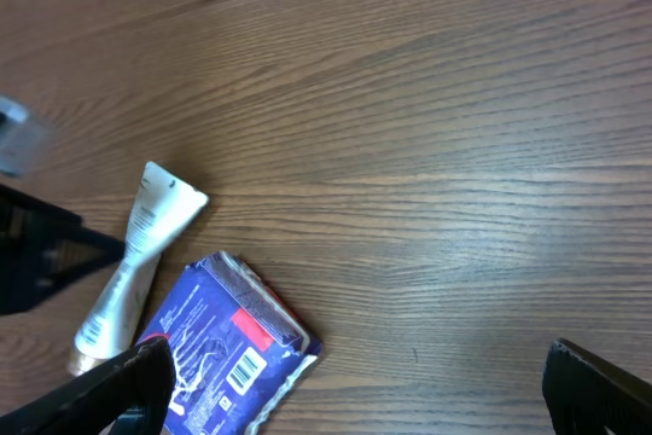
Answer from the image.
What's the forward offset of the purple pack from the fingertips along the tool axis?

15.4 cm

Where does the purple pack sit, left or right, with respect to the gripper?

Left

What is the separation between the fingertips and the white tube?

31.2 cm

